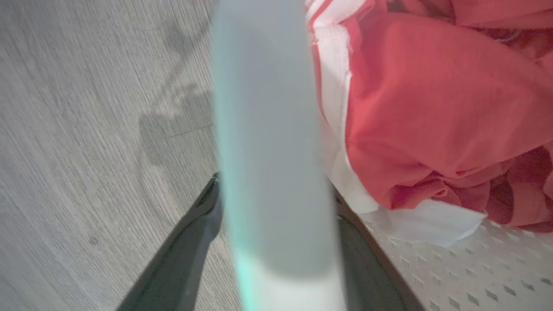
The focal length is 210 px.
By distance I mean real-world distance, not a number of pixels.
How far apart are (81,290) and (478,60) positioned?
0.445 meters

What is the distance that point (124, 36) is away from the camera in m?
0.164

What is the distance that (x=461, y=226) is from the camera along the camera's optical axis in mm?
148

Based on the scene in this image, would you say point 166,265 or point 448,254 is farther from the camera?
point 448,254

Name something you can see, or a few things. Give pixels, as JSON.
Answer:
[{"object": "white handle", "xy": [272, 129]}]

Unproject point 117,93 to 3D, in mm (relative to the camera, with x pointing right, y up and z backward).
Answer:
(-135, 47, -176)

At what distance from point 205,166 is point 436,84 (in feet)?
0.614

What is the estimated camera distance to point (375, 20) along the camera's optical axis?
0.122 metres

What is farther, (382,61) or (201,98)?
(201,98)

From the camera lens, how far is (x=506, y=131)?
0.394 ft

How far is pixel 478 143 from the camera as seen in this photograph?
12.4 cm

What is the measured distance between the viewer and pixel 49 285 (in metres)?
0.246

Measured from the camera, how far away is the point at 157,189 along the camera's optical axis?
20.5 cm

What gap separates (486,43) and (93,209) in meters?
0.344

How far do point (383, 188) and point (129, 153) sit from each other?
0.704 ft

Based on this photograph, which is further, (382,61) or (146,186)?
(146,186)

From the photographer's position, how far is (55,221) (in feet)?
0.701

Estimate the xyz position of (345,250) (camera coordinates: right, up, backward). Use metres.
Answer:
(0.023, -0.033, -0.068)
